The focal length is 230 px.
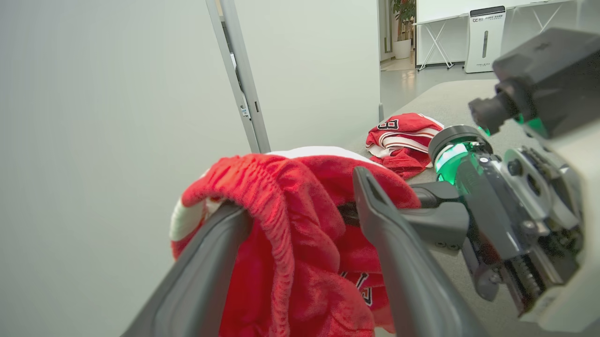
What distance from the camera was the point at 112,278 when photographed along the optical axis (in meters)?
0.527

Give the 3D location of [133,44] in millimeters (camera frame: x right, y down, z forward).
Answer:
(-370, -262, 494)

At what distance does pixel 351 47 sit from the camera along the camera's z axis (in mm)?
1118

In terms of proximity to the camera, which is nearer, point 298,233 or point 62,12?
point 298,233

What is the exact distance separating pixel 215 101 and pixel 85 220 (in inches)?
16.31

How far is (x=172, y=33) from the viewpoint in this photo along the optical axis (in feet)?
1.798

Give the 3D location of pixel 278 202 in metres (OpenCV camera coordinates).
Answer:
(-0.008, 0.015, 0.084)

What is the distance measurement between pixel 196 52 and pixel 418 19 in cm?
379.2

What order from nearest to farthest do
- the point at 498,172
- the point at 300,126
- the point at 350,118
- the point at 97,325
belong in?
the point at 498,172, the point at 97,325, the point at 300,126, the point at 350,118

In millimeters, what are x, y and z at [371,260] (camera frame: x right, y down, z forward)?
(40, 55, 127)

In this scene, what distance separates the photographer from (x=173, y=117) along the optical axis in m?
0.581

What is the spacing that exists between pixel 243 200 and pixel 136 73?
59.3cm

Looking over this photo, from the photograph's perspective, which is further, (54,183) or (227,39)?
(227,39)

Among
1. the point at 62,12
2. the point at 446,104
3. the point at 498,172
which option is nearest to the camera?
the point at 498,172

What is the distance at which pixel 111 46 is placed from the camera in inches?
18.26

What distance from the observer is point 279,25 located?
2.552 ft

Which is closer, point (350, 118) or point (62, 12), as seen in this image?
point (62, 12)

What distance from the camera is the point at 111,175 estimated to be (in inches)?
19.70

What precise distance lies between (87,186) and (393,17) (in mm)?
5412

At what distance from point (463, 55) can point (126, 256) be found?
4.148m

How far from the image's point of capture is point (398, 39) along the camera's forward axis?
456.1 cm

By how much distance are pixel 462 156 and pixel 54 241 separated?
0.692 m

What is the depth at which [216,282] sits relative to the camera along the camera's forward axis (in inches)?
2.49
